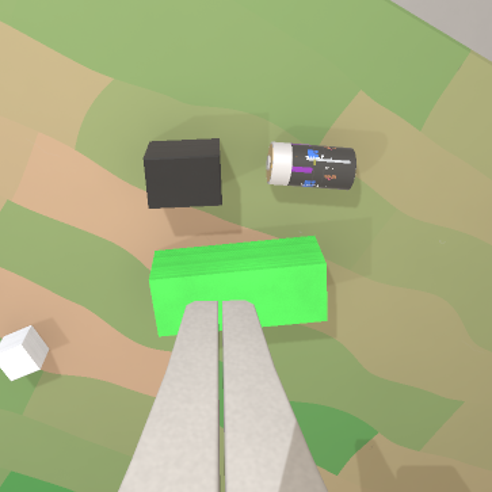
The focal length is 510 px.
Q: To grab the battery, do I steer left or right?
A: right
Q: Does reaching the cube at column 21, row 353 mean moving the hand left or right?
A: left
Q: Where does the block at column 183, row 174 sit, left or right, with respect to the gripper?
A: left
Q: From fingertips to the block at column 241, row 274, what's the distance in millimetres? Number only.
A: 225
